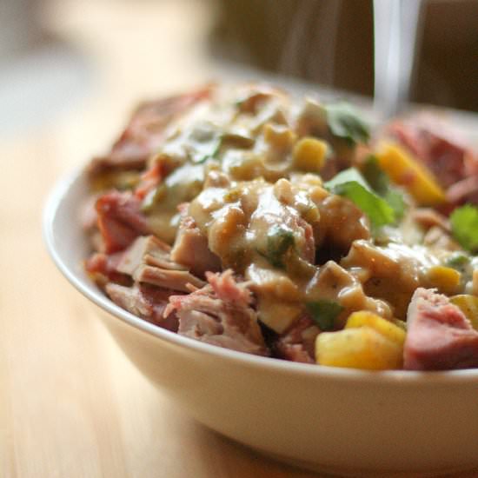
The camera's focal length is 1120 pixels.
### wondering how long the diced potato near (358, 349) is
In m, please.
0.027 meters.

### Checking: how far is the green herb garnish near (361, 196) from the diced potato near (358, 349)? In m, please.
0.077 meters.

### Distance of the diced potato near (358, 349) from the lens? In m, please.
0.344 meters.

